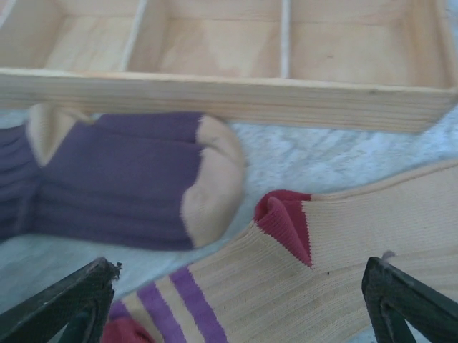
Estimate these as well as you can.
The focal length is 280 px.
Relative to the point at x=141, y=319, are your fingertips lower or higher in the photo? higher
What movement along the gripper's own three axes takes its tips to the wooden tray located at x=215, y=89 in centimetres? left 1.5 cm, up 4.0 cm, forward 12.4 cm
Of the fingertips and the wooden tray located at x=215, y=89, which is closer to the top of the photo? the wooden tray located at x=215, y=89
